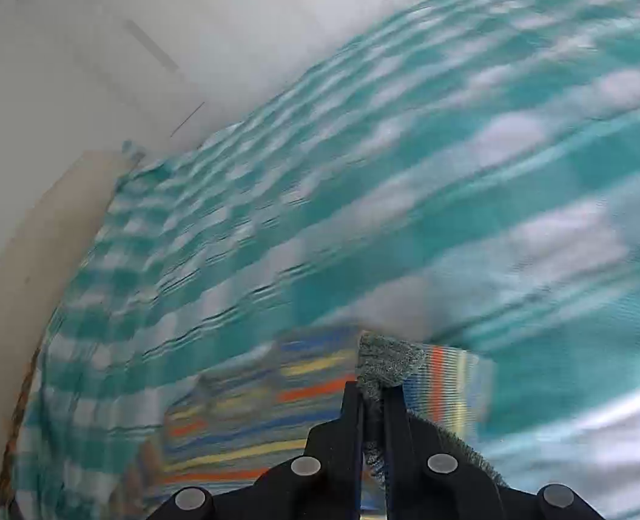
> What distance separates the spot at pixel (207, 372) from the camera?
55.0 cm
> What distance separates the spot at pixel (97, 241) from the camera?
123.2 cm
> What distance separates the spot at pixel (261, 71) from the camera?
198.3 cm
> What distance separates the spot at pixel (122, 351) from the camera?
85.2 cm
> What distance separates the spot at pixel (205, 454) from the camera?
44.5 cm
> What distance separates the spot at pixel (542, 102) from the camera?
40.2 cm
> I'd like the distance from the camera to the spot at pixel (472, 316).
30.0 cm
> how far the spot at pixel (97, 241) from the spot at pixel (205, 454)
109.3 cm
